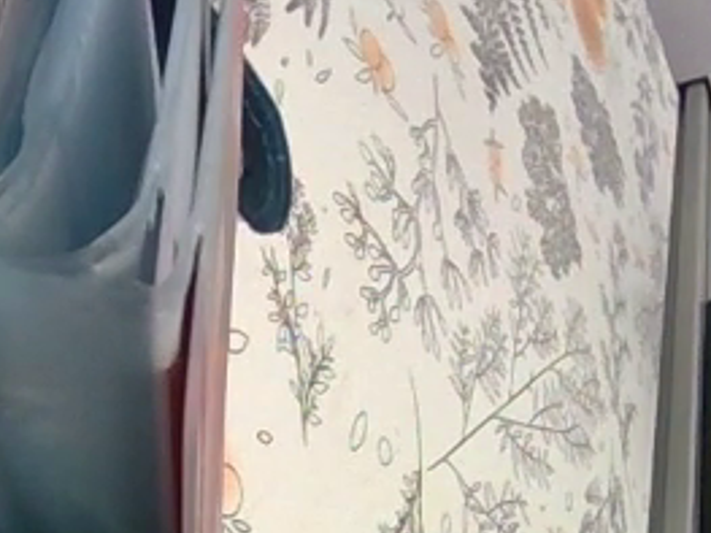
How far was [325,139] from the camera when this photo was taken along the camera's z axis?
10.10 inches

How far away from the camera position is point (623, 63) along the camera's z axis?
57.2cm

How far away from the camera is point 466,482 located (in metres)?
0.281

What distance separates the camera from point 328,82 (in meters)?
0.264

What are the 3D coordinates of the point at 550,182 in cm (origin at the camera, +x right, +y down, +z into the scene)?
(6.3, -2.8, 40.9)

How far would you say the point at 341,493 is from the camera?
8.83 inches

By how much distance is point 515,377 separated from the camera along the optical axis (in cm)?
32.8

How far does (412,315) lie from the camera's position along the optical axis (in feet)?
0.907

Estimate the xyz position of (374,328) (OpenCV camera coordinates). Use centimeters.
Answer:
(0.3, 1.3, 25.4)

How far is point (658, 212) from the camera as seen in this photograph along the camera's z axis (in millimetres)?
557

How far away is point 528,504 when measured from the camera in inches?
12.43
